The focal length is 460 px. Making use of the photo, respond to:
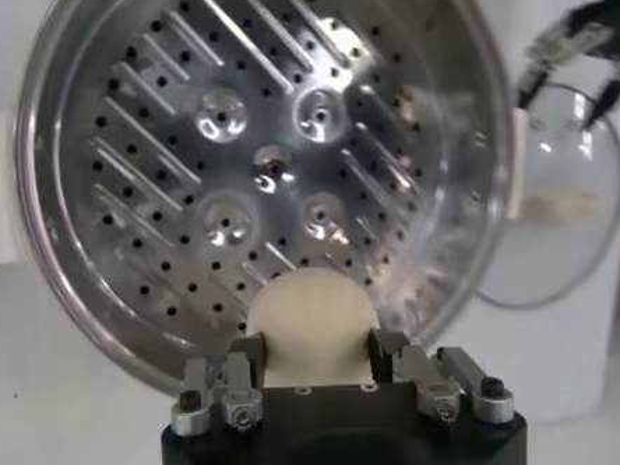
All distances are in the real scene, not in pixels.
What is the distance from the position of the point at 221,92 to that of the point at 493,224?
0.686 ft

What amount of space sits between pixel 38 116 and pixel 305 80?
17.5cm

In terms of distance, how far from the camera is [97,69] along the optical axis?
28.0cm

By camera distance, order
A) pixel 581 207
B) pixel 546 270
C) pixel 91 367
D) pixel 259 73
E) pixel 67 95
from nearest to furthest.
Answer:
pixel 67 95, pixel 259 73, pixel 91 367, pixel 581 207, pixel 546 270

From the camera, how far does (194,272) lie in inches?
12.97

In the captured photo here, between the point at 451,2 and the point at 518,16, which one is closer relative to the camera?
the point at 451,2

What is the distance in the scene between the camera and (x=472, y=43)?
29.9cm

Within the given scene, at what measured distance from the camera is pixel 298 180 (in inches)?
13.45

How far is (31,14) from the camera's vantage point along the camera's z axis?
38.7cm

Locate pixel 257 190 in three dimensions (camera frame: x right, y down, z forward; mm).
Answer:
(-38, -30, 334)

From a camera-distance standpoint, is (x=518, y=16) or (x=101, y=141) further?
(x=518, y=16)

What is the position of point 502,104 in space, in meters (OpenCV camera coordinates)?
(0.127, -0.085, 0.308)

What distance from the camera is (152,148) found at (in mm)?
305

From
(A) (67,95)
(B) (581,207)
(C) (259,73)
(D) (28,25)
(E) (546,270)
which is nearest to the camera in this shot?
(A) (67,95)

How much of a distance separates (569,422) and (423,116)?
54.6cm

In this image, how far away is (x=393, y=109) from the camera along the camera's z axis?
1.164 ft

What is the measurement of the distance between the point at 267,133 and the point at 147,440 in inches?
14.95

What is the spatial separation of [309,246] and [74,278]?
16.7 cm

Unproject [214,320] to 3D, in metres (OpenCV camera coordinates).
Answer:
(-0.072, 0.066, 0.341)

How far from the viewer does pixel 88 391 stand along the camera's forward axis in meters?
0.47

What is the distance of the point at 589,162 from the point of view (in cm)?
59.2

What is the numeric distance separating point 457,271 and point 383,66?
0.528 ft

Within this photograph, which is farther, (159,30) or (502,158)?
(502,158)
